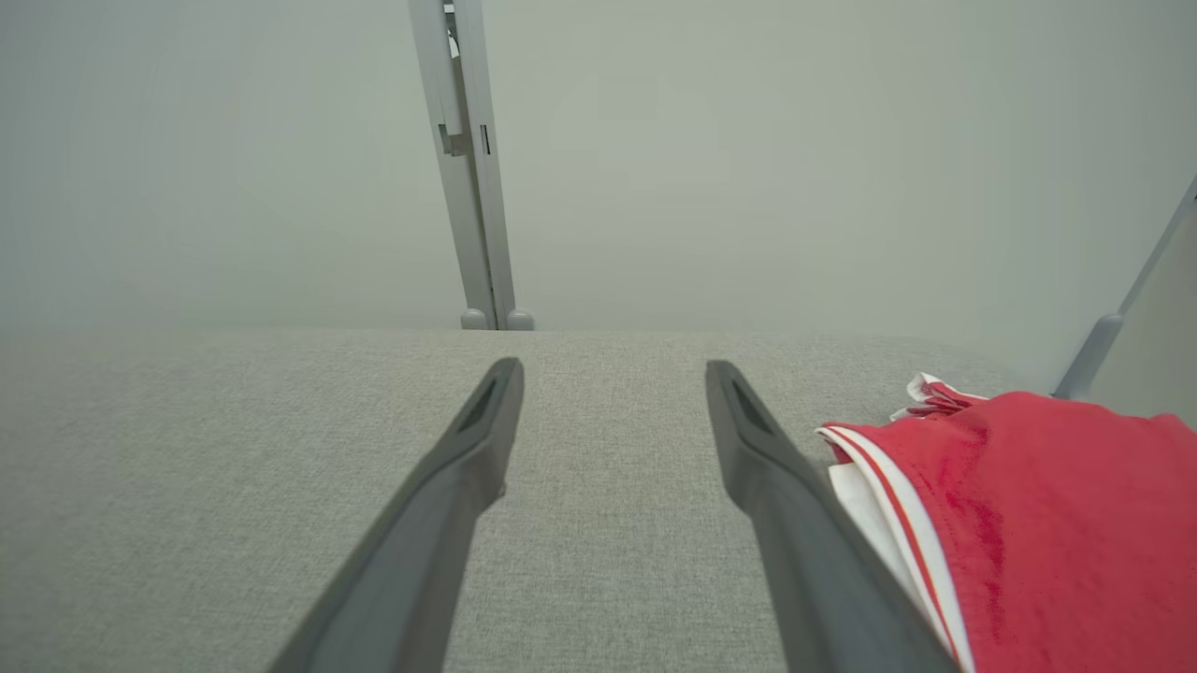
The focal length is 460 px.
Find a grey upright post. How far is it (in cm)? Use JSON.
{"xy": [468, 168], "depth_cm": 61.2}
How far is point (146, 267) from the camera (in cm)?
69.2
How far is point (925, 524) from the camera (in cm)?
17.6
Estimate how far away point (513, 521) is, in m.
0.233
